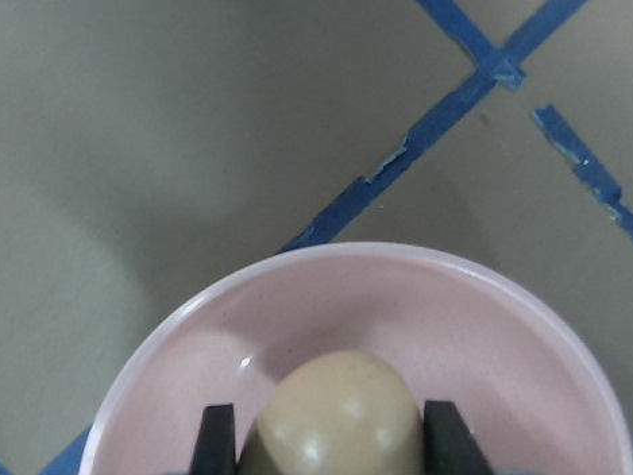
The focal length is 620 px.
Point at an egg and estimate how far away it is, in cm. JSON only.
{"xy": [331, 459], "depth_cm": 14.4}
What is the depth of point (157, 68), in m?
0.222
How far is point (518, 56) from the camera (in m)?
0.228
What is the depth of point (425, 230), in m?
0.231
